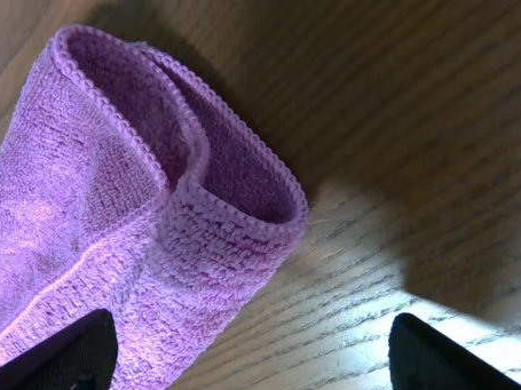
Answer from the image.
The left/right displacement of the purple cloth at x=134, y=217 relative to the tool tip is 3.6 cm left.
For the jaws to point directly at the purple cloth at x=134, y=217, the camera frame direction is up.
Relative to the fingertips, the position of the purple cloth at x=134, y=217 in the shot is higher.
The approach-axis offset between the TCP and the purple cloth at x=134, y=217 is 3.2 cm.
